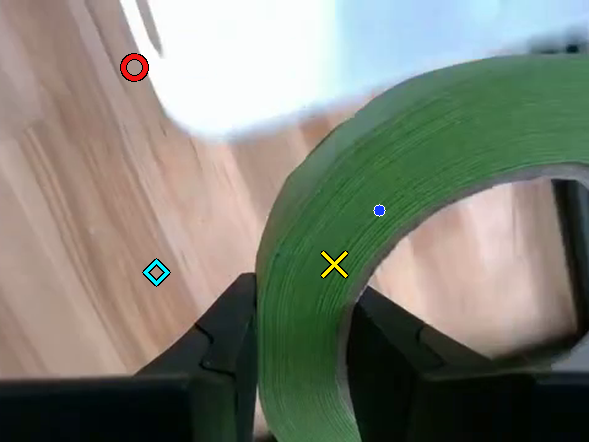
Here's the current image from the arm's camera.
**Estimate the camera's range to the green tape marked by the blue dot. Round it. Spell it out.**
Eight centimetres.

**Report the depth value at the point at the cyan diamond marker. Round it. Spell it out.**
Twenty-six centimetres.

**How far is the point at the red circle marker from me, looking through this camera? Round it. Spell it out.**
Twenty-three centimetres.

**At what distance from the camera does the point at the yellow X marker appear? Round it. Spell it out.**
Eight centimetres.

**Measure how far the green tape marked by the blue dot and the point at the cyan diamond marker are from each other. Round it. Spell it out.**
Twenty-one centimetres.

